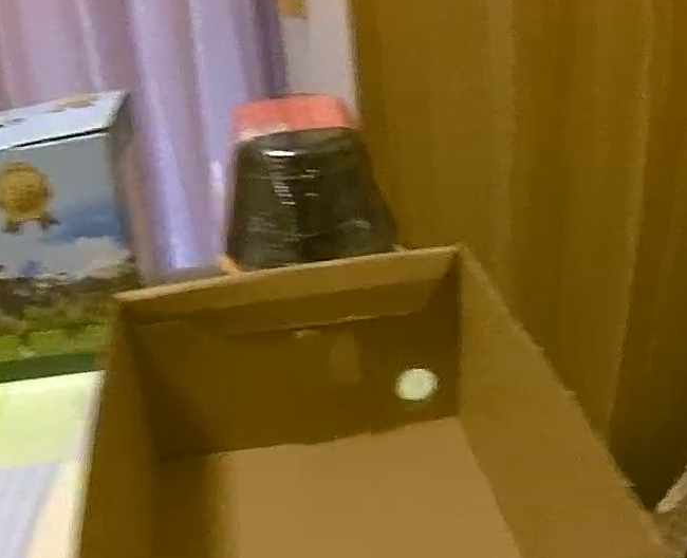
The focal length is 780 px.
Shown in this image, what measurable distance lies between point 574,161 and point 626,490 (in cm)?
55.5

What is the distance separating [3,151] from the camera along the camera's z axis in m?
0.526

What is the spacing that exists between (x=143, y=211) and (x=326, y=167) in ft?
0.571

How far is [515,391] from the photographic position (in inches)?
15.91

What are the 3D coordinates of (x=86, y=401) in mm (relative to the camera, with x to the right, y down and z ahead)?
(-198, 91, 584)

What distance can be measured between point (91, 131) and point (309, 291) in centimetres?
20.2

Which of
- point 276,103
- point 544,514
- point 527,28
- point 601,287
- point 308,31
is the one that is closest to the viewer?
point 544,514

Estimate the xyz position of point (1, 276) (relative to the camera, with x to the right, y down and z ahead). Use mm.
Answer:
(-259, -8, 568)

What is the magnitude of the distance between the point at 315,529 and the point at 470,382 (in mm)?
135

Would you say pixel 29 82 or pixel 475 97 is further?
pixel 29 82

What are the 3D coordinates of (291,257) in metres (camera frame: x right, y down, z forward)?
(-0.035, -0.015, 0.536)

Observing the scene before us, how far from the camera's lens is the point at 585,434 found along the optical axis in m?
0.315

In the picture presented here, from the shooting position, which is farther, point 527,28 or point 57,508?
point 527,28

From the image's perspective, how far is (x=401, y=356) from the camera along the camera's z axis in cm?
50.5

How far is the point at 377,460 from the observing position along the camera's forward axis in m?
0.502

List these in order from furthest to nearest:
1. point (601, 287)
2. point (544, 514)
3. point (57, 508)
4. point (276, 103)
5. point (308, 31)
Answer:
point (308, 31) → point (601, 287) → point (276, 103) → point (57, 508) → point (544, 514)

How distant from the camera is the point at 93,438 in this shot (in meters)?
0.337

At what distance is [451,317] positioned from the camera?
0.497 meters

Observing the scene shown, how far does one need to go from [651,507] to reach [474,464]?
0.669m

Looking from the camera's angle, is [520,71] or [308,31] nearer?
[520,71]

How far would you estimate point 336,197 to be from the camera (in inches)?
21.14

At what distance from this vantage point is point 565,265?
0.835m

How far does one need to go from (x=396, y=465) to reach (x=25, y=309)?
0.311 meters
